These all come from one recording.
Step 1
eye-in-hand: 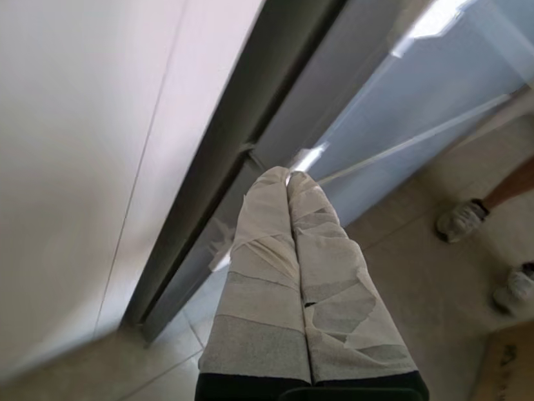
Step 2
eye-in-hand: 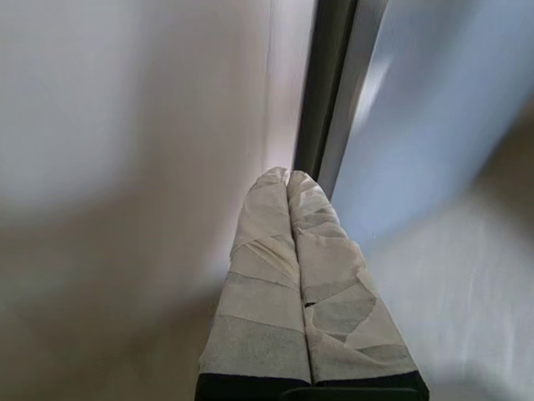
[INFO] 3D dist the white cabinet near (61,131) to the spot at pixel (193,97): 17.4 centimetres
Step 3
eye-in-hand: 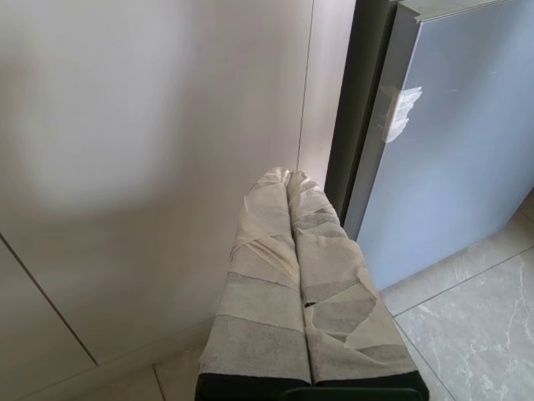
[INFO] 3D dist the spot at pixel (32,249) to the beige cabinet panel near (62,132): 20.8 centimetres
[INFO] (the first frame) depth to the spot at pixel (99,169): 38.4 centimetres
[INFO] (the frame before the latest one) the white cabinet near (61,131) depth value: 50.4 centimetres
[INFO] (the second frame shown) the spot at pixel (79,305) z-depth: 80.7 centimetres
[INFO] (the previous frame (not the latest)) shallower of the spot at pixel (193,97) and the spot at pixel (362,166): The spot at pixel (193,97)
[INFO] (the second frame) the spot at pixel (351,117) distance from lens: 68.0 centimetres
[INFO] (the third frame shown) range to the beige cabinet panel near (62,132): 50.7 centimetres
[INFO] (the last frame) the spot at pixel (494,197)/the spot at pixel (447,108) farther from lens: The spot at pixel (494,197)
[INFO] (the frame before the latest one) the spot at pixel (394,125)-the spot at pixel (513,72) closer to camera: The spot at pixel (394,125)
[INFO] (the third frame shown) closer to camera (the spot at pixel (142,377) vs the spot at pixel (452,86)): The spot at pixel (452,86)
